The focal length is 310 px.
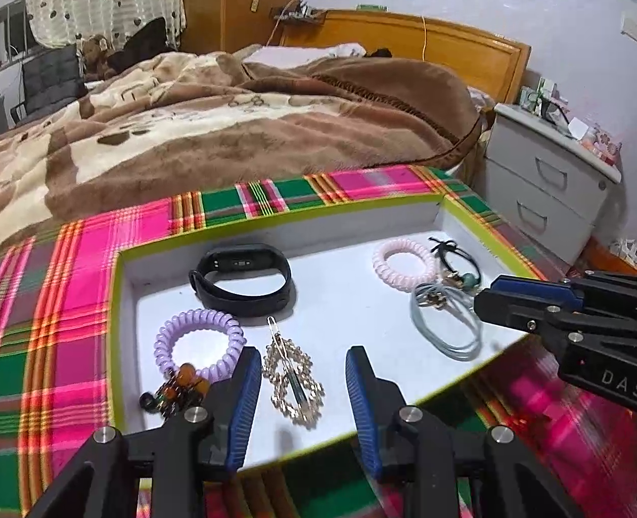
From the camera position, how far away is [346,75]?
84.2 cm

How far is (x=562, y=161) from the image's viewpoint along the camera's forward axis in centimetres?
60.6

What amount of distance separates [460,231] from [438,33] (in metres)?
1.261

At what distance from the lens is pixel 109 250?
22.5 centimetres

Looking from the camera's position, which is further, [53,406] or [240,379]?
[53,406]

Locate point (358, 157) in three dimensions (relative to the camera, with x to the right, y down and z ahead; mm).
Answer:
(73, -185, 540)

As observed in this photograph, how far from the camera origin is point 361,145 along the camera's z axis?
57.1 cm

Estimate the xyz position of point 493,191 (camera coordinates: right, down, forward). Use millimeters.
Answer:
(517, -202, 799)

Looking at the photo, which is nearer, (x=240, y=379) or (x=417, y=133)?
(x=240, y=379)

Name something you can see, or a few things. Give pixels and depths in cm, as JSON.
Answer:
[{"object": "gold hair clip", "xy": [294, 377], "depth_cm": 15.7}, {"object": "beaded charm", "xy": [176, 394], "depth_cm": 12.5}, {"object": "purple coil", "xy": [198, 344], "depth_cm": 17.0}]

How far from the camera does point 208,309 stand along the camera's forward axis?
0.181m

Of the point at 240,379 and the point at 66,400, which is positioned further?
the point at 66,400

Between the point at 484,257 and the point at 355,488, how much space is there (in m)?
0.212

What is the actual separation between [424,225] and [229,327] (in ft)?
0.660

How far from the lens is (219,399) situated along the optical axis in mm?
83

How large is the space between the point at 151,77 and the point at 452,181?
115.7 cm

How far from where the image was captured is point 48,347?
0.147 meters

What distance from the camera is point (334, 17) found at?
4.420 feet
